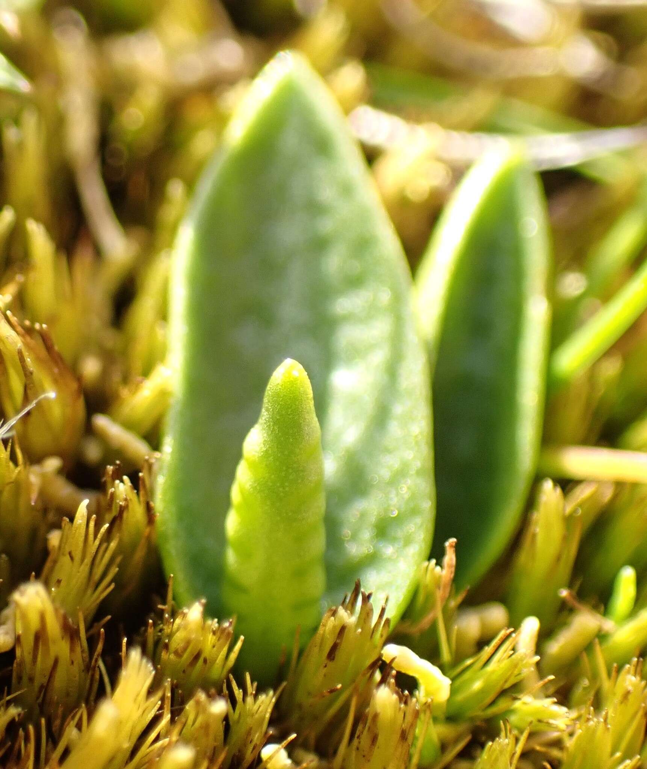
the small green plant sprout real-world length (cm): 1.1
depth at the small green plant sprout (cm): 3.9
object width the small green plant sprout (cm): 0.3
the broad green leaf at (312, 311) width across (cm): 0.9
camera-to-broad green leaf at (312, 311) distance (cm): 4.7
